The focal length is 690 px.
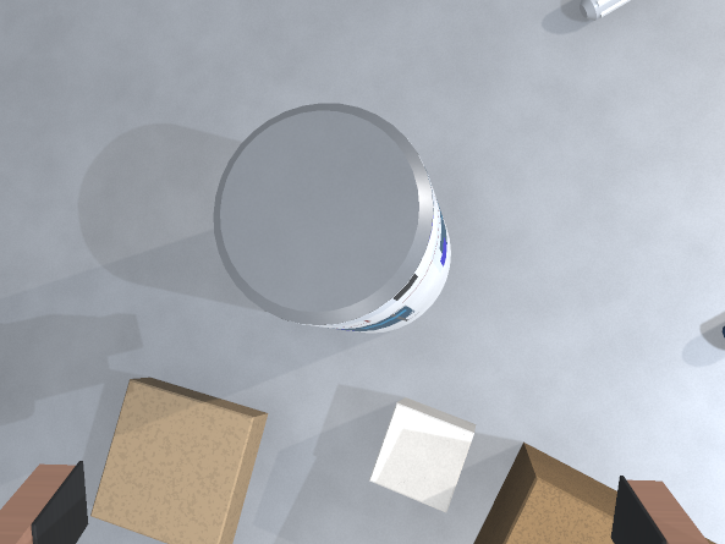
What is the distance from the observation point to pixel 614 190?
0.313 metres

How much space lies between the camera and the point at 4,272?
1.196 feet

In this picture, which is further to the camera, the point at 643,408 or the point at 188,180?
the point at 188,180

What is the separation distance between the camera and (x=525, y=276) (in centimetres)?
31.6

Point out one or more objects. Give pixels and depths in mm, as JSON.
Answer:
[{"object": "box", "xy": [179, 466], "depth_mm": 313}, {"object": "can", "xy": [331, 221], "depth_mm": 221}, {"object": "block", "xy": [423, 454], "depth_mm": 282}]

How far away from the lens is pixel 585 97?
320mm

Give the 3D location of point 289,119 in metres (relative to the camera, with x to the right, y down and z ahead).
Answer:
(-0.024, -0.050, 0.227)

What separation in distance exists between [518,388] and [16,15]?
13.10 inches

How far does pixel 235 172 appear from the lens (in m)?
0.229

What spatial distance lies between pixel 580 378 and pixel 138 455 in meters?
0.203

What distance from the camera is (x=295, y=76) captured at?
1.139 feet

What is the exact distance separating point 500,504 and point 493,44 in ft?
0.688

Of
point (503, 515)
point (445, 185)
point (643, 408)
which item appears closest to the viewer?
point (503, 515)

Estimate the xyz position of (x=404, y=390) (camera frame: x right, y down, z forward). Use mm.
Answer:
(19, 55, 320)

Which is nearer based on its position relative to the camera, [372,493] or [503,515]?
[503,515]

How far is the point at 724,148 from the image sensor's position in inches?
12.06

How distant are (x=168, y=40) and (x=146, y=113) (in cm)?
4.0

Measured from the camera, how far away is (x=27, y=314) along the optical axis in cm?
35.9
